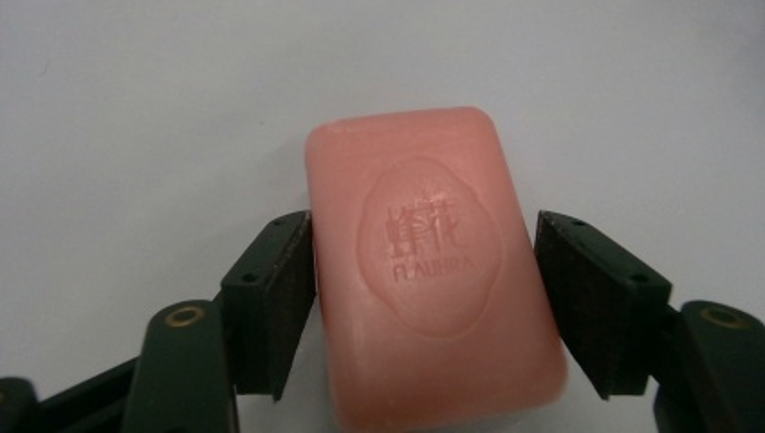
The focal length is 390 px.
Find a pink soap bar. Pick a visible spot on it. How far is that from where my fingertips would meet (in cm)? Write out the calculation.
Where the fingertips would meet: at (416, 242), depth: about 11.4 cm
Pink soap bar: at (444, 352), depth: about 7.4 cm
Ahead = object depth - fingertip depth = 7.4 - 11.4 = -4.0 cm
Right of the fingertips: about 0.2 cm
Down from the fingertips: about 1.8 cm
Total distance = sqrt(ahead^2 + right^2 + down^2) = sqrt((-4.0)^2 + 0.2^2 + 1.8^2) = 4.4 cm
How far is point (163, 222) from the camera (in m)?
0.119
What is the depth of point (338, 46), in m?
0.147
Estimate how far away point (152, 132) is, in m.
0.130
